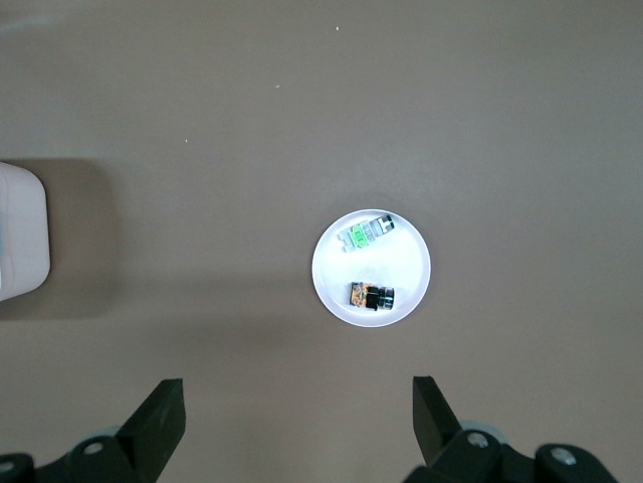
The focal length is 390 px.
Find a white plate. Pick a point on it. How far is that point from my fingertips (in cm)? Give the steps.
Where the fingertips would meet: at (298, 384), depth ≈ 16.4 cm
White plate: at (396, 262), depth ≈ 62.2 cm
Ahead = object depth - fingertip depth = 62.2 - 16.4 = 45.8 cm
Right of the fingertips ≈ 12.7 cm
Down from the fingertips ≈ -2.9 cm
Straight-line distance = √(ahead² + right² + down²) = √(45.8² + 12.7² + (-2.9)²) = 47.6 cm
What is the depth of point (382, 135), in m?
0.611
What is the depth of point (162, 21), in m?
0.602
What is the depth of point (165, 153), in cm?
61.5
